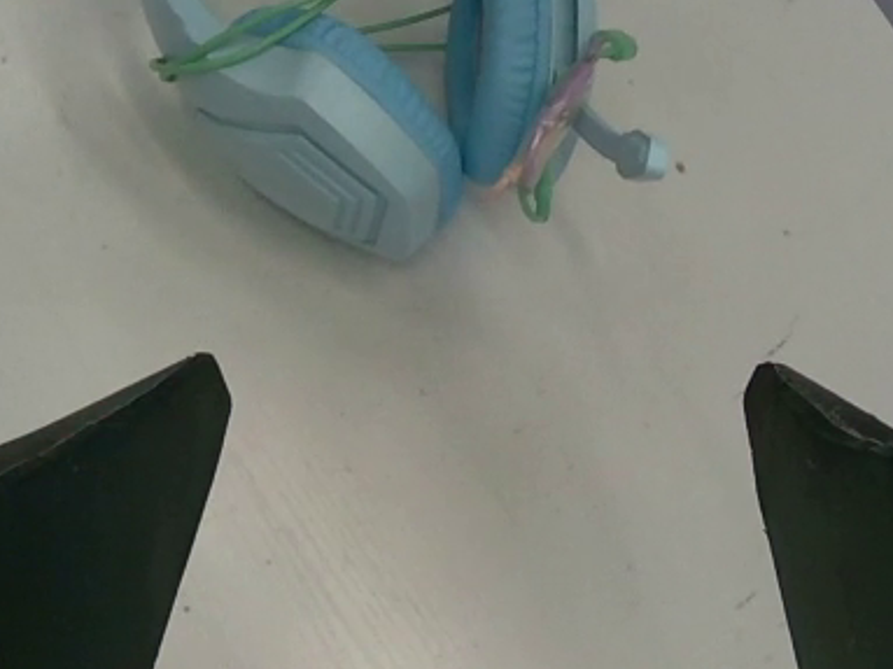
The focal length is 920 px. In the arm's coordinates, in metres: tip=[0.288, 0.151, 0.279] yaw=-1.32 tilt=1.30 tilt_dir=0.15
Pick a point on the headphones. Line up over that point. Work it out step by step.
Headphones: pixel (322, 124)
Spot straight below the gripper: (276, 549)
Error right in the image ≈ -0.012 m, ignoring height (the point only appears right of the landing spot because of the viewpoint)
Error up in the image ≈ 0.137 m
Image right, in the arm's axes = (cos(yaw), sin(yaw)) = (cos(-1.32), sin(-1.32)) = (0.248, -0.969)
Image up, in the arm's axes = (-sin(yaw), cos(yaw)) = (0.969, 0.248)
Move = error right × image right + error up × image up = -0.012 × (0.248, -0.969) + 0.137 × (0.969, 0.248) = (0.130, 0.046) m
Target = tip + move = (0.288, 0.151) + (0.130, 0.046) = (0.418, 0.197) m
Length of the move = √(0.130² + 0.046²) = 0.138 m
Lined up already (within 0.02 m)? 0.138 ≥ 0.02, so no
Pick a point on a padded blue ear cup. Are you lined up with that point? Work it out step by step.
Padded blue ear cup: pixel (500, 66)
Spot straight below the gripper: (276, 549)
Error right in the image ≈ 0.050 m
Error up in the image ≈ 0.170 m
Image right, in the arm's axes = (cos(yaw), sin(yaw)) = (cos(-1.32), sin(-1.32)) = (0.248, -0.969)
Image up, in the arm's axes = (-sin(yaw), cos(yaw)) = (0.969, 0.248)
Move = error right × image right + error up × image up = 0.050 × (0.248, -0.969) + 0.170 × (0.969, 0.248) = (0.177, -0.006) m
Target = tip + move = (0.288, 0.151) + (0.177, -0.006) = (0.465, 0.145) m
Length of the move = √(0.177² + (-0.006)²) = 0.177 m
Lined up (within 0.02 m)? 0.177 ≥ 0.02, so no
